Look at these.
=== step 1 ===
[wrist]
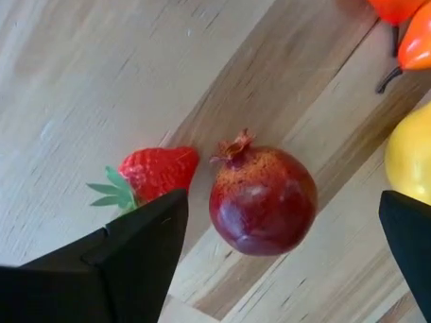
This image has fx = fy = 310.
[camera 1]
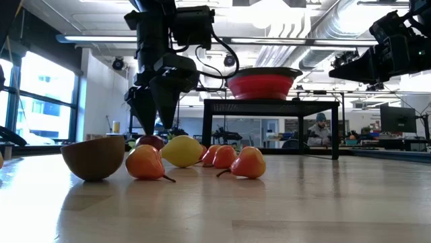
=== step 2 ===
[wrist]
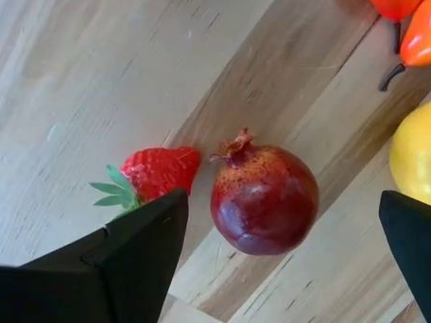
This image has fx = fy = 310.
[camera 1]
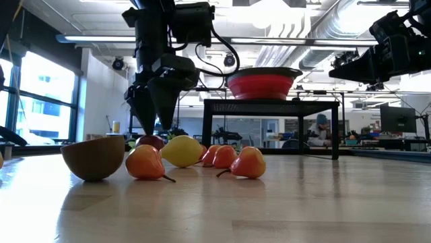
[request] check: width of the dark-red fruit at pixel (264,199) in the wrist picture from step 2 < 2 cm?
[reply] No
